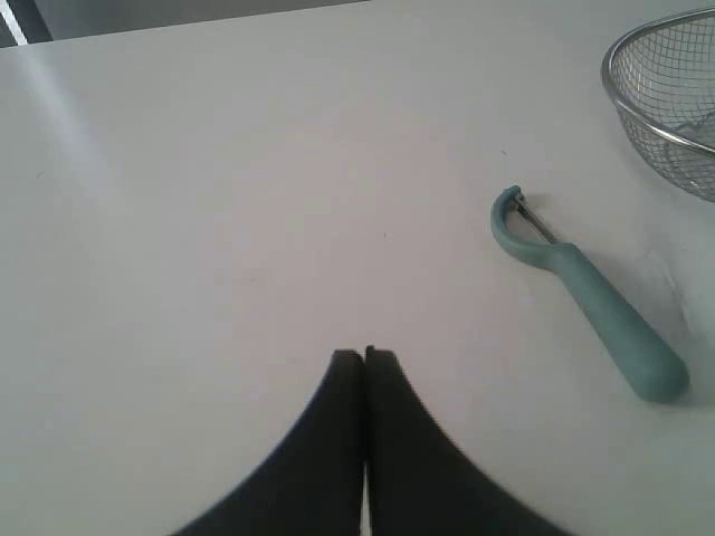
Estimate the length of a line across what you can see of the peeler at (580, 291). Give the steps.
True size ≈ 15.5 cm
Endpoints: (496, 199), (677, 397)
Apparent size = √((677 - 496)² + (397 - 199)²) = 268 px
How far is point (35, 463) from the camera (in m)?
0.25
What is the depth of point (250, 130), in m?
0.47
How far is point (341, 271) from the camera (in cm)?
32.7
